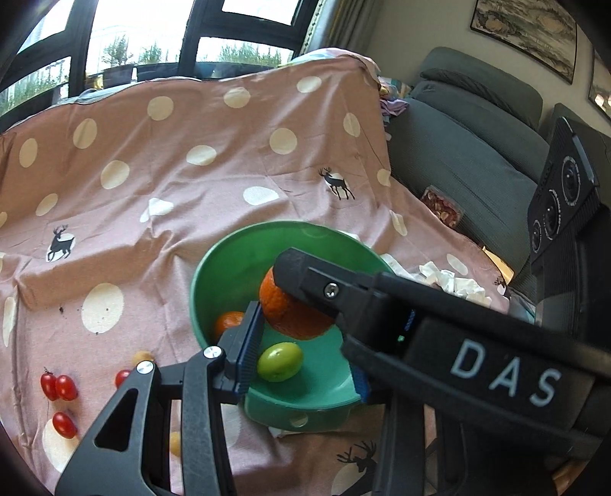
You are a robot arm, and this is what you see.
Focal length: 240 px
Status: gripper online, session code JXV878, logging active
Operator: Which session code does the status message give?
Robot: The session code is JXV878.
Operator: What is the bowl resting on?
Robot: A pinkish cloth with pale dots
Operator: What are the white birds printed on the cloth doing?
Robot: The animals printed on the cloth are dark deer, not white birds.
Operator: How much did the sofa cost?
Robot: I can't tell the sofa's price from a photo.
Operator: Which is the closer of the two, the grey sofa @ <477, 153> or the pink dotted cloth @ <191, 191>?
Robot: Going with the pink dotted cloth.
